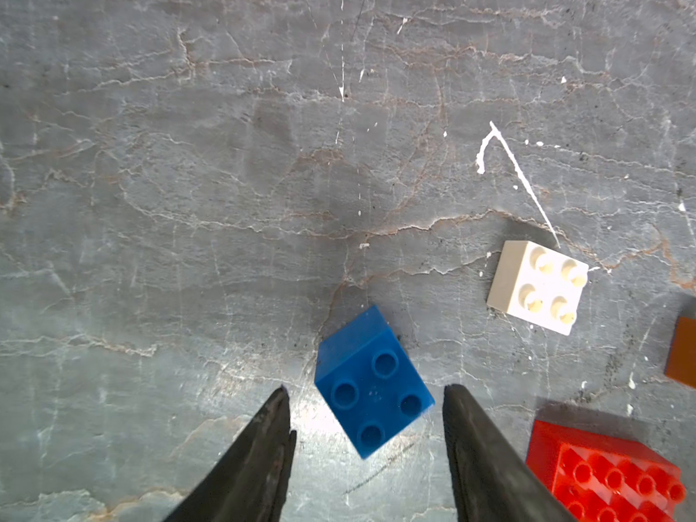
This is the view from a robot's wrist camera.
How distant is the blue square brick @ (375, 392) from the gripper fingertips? approx 0.006 m
